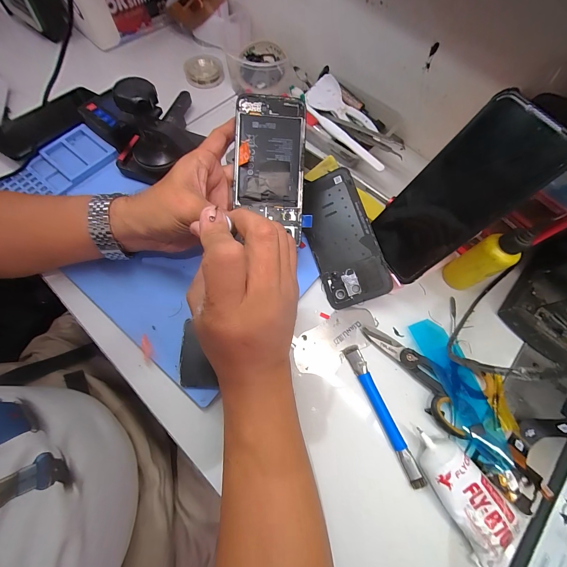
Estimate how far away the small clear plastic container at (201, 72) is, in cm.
44.5
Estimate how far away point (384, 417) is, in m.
0.276
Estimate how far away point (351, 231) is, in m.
0.320
